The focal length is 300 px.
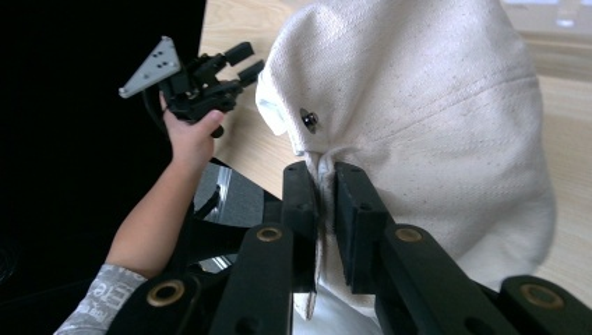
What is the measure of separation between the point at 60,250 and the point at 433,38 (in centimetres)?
102.8

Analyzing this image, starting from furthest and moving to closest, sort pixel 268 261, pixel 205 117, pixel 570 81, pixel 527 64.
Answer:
pixel 205 117, pixel 570 81, pixel 527 64, pixel 268 261

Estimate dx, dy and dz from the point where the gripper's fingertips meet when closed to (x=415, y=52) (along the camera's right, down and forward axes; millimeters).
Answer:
(57, -70, 54)

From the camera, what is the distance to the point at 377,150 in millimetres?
170

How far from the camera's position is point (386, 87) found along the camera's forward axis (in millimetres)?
167

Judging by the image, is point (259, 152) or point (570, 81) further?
point (259, 152)

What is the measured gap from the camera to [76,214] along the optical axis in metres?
0.876

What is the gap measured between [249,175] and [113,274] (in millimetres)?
244

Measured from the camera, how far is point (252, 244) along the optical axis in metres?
0.069

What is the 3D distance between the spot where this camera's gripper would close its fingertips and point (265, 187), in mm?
362

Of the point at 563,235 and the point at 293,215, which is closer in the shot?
the point at 293,215

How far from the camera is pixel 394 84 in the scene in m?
0.167

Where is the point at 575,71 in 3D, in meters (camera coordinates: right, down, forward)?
(0.204, -0.069, 0.220)

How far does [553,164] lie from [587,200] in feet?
0.105

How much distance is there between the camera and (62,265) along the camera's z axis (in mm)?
826

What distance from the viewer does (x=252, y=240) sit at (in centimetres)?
7.1

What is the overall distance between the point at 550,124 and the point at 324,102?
0.649ft

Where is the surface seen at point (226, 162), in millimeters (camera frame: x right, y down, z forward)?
(-121, -8, 537)

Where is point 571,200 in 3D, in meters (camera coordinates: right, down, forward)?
(0.206, 0.025, 0.225)

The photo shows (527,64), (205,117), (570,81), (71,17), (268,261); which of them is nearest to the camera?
(268,261)

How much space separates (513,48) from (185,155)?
0.393m

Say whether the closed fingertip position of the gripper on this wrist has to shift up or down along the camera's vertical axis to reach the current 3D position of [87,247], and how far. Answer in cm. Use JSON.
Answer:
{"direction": "down", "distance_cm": 22.7}

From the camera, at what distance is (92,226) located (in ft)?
2.985

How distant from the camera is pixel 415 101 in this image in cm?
17.0

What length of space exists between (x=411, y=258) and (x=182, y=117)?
39.3 cm

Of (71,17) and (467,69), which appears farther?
(71,17)

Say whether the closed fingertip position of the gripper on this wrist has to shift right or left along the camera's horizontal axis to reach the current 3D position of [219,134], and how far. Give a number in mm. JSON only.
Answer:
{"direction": "left", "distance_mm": 128}
